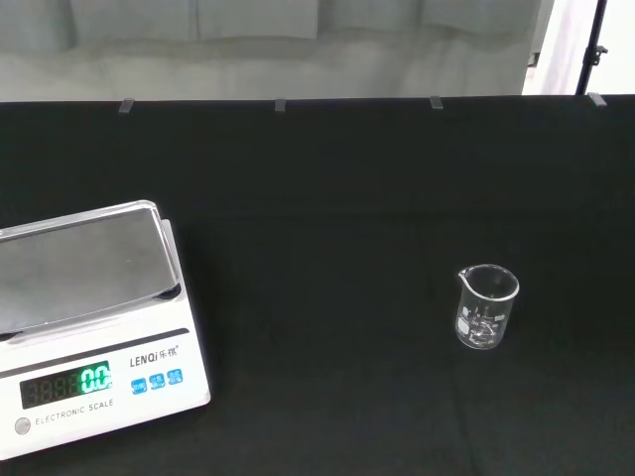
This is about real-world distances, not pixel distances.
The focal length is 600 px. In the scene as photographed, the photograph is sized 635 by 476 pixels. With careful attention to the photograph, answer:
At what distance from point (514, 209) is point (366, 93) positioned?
57.8cm

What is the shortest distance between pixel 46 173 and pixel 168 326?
1.357 feet

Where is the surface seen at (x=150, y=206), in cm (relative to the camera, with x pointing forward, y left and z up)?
(66.8, 18.7, 3.5)

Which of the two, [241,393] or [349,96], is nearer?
[241,393]

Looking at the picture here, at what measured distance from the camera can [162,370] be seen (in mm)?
566

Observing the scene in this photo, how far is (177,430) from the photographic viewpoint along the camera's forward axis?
0.557 metres

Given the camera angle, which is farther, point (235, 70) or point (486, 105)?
point (235, 70)

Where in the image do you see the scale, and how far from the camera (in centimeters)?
(94, 316), 57.3 centimeters

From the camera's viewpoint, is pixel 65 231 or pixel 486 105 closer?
pixel 65 231

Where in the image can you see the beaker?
[485,306]

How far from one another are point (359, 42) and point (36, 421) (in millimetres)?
939

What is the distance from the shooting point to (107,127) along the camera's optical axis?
3.151ft

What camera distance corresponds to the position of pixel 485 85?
1.273m

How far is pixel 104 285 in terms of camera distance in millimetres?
592

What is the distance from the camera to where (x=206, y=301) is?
68.0 cm

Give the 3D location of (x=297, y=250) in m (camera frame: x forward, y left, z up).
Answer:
(0.746, 0.029, -0.014)

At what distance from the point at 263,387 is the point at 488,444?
0.706ft

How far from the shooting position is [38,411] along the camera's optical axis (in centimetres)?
53.7

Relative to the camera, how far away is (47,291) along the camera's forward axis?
58.3cm
